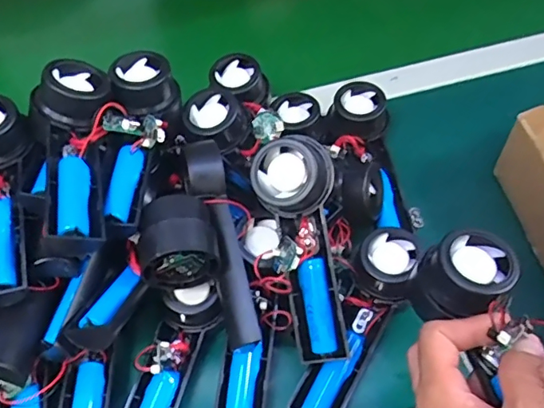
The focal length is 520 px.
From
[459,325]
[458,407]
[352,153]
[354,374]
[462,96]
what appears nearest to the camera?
[458,407]

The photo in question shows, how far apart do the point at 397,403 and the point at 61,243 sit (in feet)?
0.860

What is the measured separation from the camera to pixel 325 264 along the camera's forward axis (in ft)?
1.216

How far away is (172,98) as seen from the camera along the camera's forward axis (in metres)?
0.427

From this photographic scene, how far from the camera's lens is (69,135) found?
38.1cm

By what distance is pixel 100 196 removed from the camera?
1.128ft

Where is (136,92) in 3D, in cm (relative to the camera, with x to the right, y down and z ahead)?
(-10.4, -8.6, 40.2)

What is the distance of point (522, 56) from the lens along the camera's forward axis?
622mm

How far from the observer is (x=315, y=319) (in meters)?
0.369

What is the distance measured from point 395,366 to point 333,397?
0.059 m

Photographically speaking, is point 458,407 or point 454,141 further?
point 454,141

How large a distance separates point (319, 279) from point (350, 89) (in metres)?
0.205

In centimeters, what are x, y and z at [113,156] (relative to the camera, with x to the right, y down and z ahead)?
(-11.8, -3.5, 38.7)

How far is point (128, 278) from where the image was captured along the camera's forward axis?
14.10 inches

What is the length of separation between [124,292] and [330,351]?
0.149 metres

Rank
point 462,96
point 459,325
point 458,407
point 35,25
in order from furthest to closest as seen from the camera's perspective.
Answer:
point 35,25
point 462,96
point 459,325
point 458,407

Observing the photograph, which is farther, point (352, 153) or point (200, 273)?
point (352, 153)

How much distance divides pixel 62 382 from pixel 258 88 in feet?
0.987

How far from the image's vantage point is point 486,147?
1.740 ft

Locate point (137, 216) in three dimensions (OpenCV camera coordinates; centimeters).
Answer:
(-9.1, 0.8, 35.2)

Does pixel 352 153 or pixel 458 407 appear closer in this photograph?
pixel 458 407

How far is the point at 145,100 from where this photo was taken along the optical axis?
0.410 meters

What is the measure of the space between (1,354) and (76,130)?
0.536 feet
